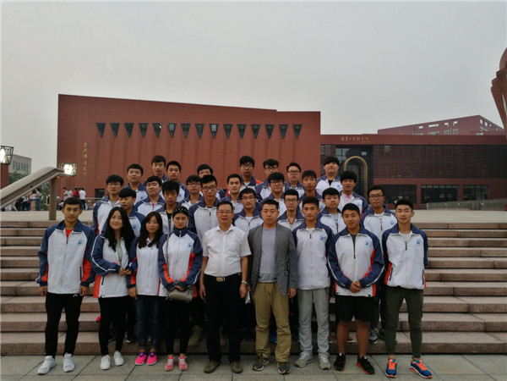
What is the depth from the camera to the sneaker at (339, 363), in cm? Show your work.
Opposite edges: (339, 353), (339, 371)
Actual size across the view ≈ 18.3 cm
Apparent size = 371 - 353 = 18 px
Focal length ≈ 400 px
Distance from the camera = focal length * actual size / apparent size = 400 * 18.3 / 18 = 406.7 cm
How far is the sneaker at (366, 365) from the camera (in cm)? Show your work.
Opposite edges: (359, 357), (371, 374)
Actual size across the view ≈ 22.6 cm
Apparent size = sqrt((371 - 359)^2 + (374 - 357)^2) = 21 px
Distance from the camera = focal length * actual size / apparent size = 400 * 22.6 / 21 = 430.5 cm
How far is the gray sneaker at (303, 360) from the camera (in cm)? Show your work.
Opposite edges: (295, 360), (311, 360)
Actual size across the view ≈ 17.2 cm
Apparent size = 311 - 295 = 16 px
Distance from the camera = focal length * actual size / apparent size = 400 * 17.2 / 16 = 430.0 cm
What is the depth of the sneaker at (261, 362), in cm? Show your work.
Opposite edges: (261, 354), (254, 370)
Actual size across the view ≈ 19.1 cm
Apparent size = sqrt((261 - 254)^2 + (370 - 354)^2) = 17 px
Distance from the camera = focal length * actual size / apparent size = 400 * 19.1 / 17 = 449.4 cm
